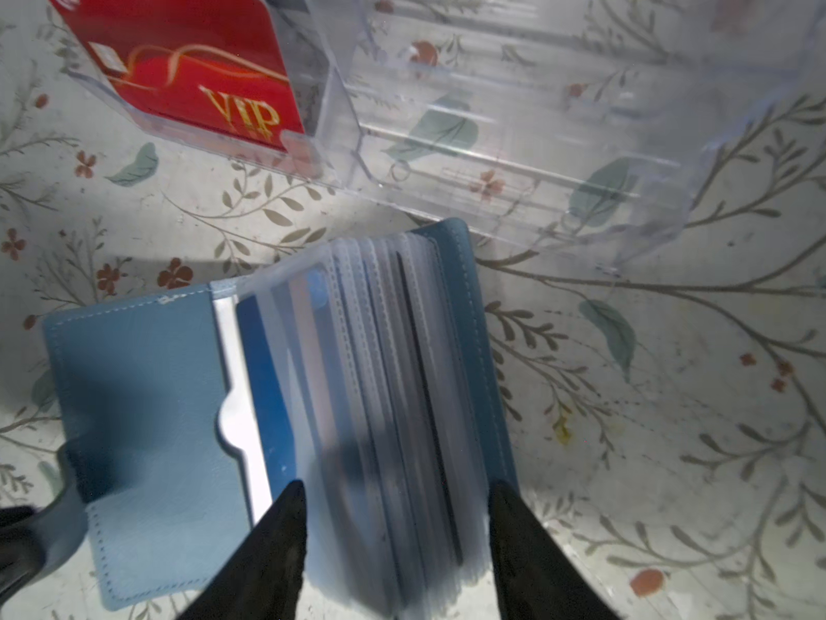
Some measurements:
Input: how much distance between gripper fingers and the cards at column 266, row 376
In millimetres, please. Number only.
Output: 52
